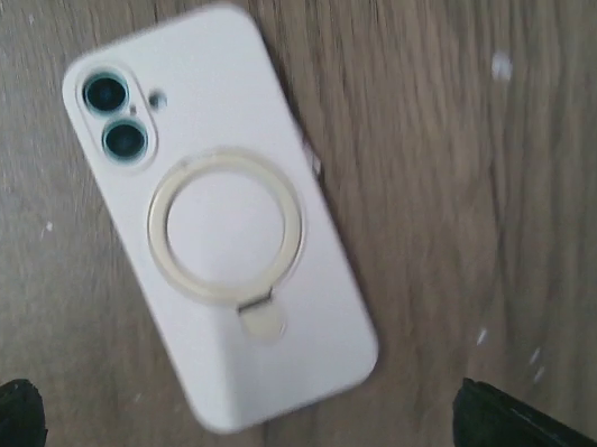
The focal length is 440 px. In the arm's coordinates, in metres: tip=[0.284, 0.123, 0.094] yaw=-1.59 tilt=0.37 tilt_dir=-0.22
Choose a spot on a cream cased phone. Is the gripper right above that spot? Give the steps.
Cream cased phone: at (221, 222)
Going straight down, the gripper lands at: (233, 328)
Offset right in the picture ~ -0.005 m
Offset up in the picture ~ 0.040 m
Picture right, in the arm's axes = (cos(yaw), sin(yaw)) = (cos(-1.59), sin(-1.59)) = (-0.019, -1.000)
Picture up, in the arm's axes = (-sin(yaw), cos(yaw)) = (1.000, -0.019)
Move = offset right * picture right + offset up * picture up = -0.005 * (-0.019, -1.000) + 0.040 * (1.000, -0.019) = (0.040, 0.004) m
Target = tip + move = (0.284, 0.123) + (0.040, 0.004) = (0.324, 0.127) m
Distance to move = sqrt(0.040**2 + 0.004**2) = 0.040 m
Lined up (within 0.02 m)? 0.040 >= 0.02, so no
